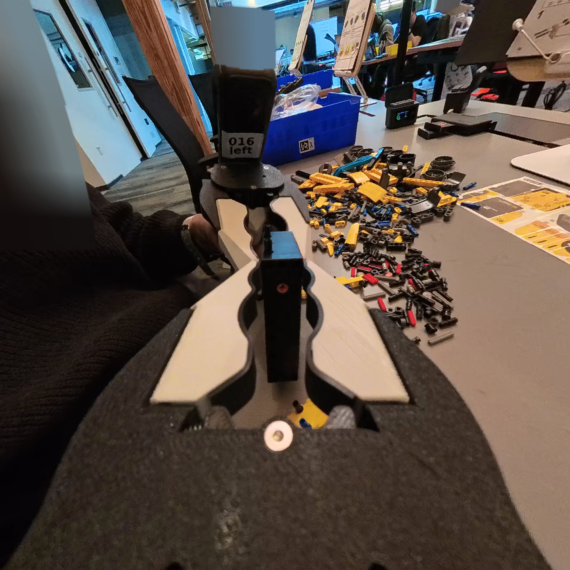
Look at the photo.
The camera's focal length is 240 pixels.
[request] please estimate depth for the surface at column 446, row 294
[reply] approximately 23.4 centimeters
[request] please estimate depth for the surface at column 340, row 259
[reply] approximately 31.1 centimeters
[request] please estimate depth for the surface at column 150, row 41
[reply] approximately 145.9 centimeters
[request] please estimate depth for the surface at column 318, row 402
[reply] approximately 7.7 centimeters
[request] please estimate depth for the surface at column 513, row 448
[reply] approximately 14.8 centimeters
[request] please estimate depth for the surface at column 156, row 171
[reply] approximately 390.9 centimeters
